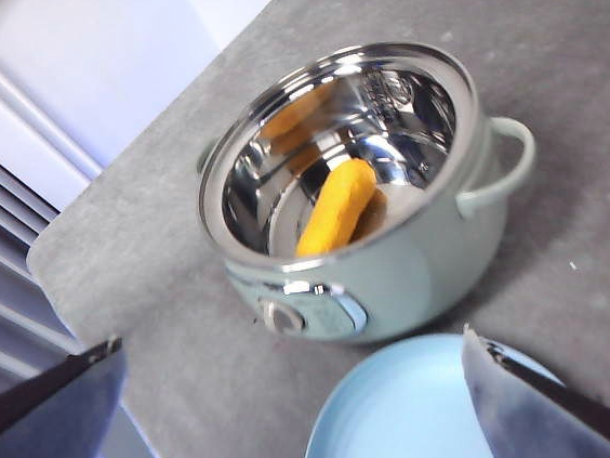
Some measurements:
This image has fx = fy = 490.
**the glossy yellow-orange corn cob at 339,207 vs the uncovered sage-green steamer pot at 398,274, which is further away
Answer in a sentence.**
When the glossy yellow-orange corn cob at 339,207 and the uncovered sage-green steamer pot at 398,274 are compared by camera distance, the farther is the glossy yellow-orange corn cob.

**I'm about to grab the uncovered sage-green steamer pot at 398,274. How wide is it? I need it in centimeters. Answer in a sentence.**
From the image, the width of the uncovered sage-green steamer pot at 398,274 is estimated at 23.0 centimeters.

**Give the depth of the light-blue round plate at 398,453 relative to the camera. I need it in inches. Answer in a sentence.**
In camera coordinates, the light-blue round plate at 398,453 has a depth of 14.0 inches.

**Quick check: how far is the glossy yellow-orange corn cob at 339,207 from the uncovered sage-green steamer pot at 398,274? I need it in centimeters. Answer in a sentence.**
The Euclidean distance from the glossy yellow-orange corn cob at 339,207 to the uncovered sage-green steamer pot at 398,274 measures 10.6 centimeters.

